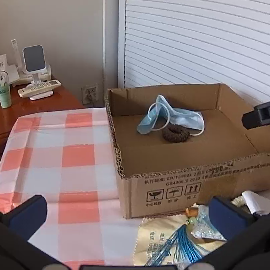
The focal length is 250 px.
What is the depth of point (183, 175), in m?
0.275
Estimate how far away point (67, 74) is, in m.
1.033
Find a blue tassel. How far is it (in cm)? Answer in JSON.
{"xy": [177, 249], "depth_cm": 25.6}
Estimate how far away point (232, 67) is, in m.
0.613
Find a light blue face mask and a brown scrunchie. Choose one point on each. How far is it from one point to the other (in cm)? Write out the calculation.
Light blue face mask: at (172, 116), depth ≈ 46.2 cm
Brown scrunchie: at (174, 135), depth ≈ 41.9 cm
Difference in the image plane ≈ 3.4 cm
Depth difference = 46.2 − 41.9 = 4.3 cm
Total distance = √(difference in the image plane² + depth difference²) = √(3.4² + 4.3²) = 5.5 cm
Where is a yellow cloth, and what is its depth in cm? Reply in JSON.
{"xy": [161, 239], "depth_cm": 28.3}
